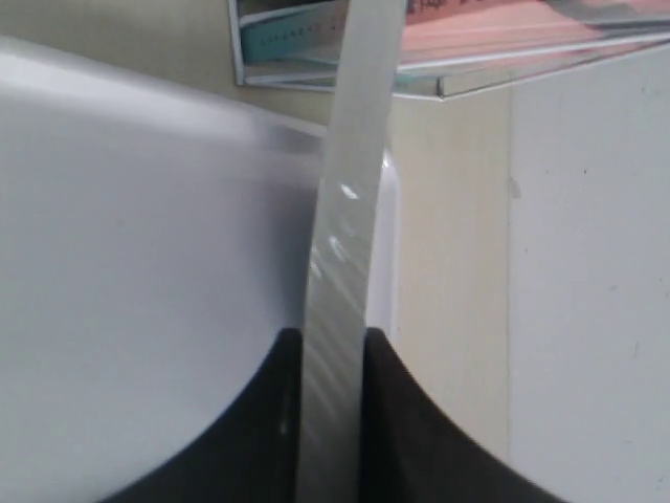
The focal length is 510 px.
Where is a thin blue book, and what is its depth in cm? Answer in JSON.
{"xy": [341, 241], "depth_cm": 9.2}
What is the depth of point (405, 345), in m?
0.369
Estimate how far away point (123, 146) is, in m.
0.218
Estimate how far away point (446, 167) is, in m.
0.411
